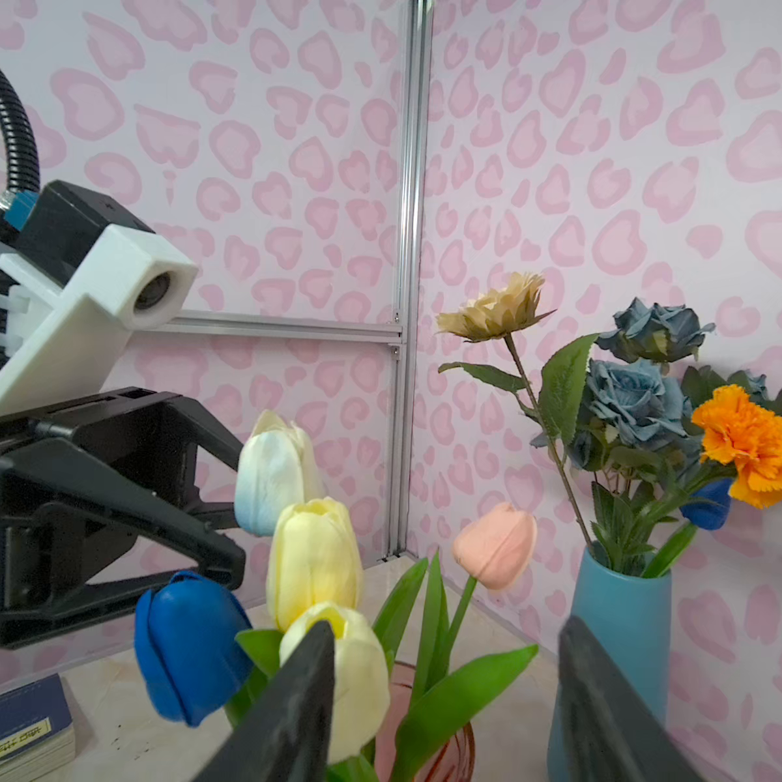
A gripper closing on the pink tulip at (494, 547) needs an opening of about 4 cm.
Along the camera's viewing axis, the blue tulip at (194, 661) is 14 cm out.
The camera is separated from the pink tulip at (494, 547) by 22 cm.
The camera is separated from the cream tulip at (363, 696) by 12 cm.
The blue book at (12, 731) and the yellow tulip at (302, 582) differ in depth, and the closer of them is the yellow tulip.
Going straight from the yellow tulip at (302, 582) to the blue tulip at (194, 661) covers 5 cm.
